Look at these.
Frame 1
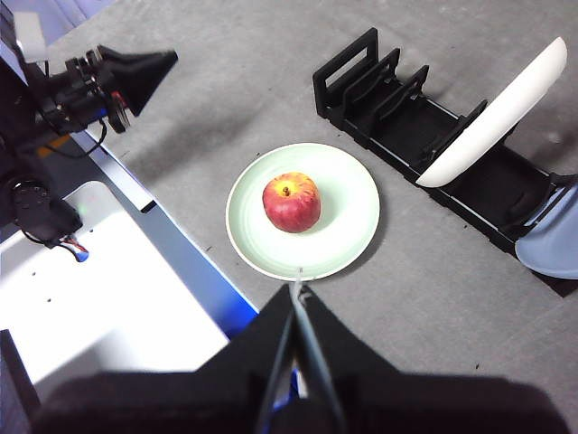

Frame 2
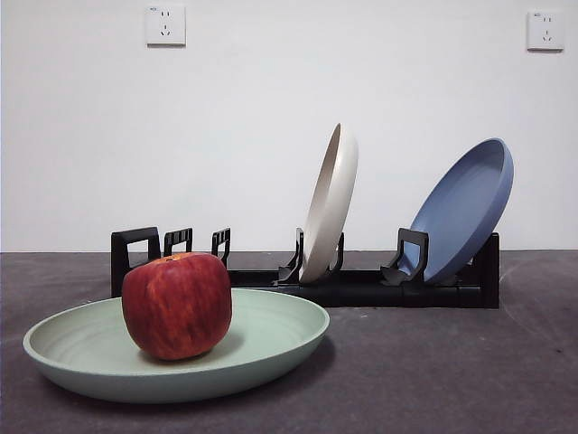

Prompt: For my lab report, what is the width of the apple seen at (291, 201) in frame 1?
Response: I'd put it at 67mm.

